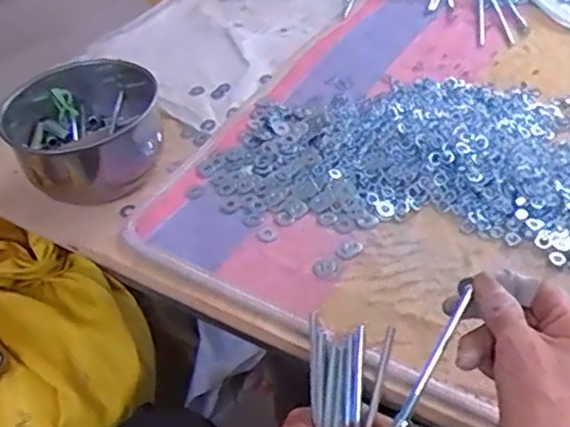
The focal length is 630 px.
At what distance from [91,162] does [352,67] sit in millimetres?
373

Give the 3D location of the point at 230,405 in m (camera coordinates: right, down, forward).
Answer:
(-0.067, 0.236, 0.767)

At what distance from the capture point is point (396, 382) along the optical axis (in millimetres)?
483

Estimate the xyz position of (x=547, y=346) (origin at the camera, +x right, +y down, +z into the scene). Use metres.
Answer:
(0.149, 0.076, 0.363)

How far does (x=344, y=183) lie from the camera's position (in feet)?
2.067

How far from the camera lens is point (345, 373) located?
1.444 ft

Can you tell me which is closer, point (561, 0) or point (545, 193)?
point (545, 193)

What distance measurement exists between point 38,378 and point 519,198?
1.582 feet

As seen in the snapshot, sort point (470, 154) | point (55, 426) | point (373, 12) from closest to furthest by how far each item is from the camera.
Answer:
point (55, 426)
point (470, 154)
point (373, 12)

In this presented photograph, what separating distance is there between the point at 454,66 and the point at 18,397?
24.47 inches

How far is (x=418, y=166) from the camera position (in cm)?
62.9

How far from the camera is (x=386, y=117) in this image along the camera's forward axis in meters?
0.686

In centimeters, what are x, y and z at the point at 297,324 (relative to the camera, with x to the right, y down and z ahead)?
(1.0, 9.2, 51.6)

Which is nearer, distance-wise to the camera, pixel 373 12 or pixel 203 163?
pixel 203 163

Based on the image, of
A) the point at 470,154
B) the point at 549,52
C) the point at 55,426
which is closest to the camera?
the point at 55,426

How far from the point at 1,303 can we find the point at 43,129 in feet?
0.625

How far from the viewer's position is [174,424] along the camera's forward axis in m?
0.486

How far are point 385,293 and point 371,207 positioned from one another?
103 millimetres

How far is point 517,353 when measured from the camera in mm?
368

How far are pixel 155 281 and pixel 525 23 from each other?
0.630m

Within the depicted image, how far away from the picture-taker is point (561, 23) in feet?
2.800

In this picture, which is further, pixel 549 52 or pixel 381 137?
pixel 549 52

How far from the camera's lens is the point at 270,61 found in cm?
83.2
